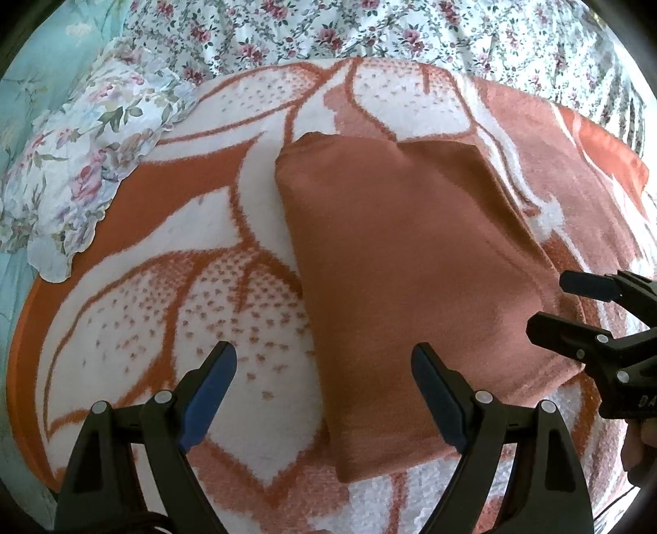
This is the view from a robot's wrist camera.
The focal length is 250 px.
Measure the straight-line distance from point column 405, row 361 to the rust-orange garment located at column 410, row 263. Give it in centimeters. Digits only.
6.9
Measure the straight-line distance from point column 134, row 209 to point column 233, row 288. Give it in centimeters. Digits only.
22.0
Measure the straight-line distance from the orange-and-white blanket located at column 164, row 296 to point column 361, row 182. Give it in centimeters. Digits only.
21.7
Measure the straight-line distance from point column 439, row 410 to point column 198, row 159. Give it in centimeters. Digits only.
37.7
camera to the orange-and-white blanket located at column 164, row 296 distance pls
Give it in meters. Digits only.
0.211
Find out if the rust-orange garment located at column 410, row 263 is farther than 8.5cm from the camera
Yes
